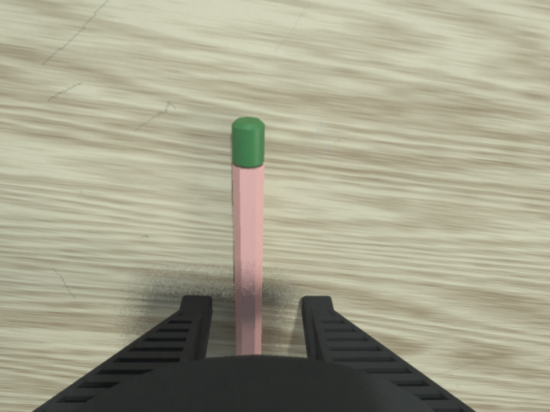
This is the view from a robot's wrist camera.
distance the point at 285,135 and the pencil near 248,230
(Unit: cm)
2.6
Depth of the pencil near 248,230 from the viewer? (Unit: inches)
4.2
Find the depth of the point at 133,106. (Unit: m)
0.100
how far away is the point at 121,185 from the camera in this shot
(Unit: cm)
10.9
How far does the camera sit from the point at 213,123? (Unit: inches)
4.0
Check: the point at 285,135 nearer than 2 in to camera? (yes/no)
No
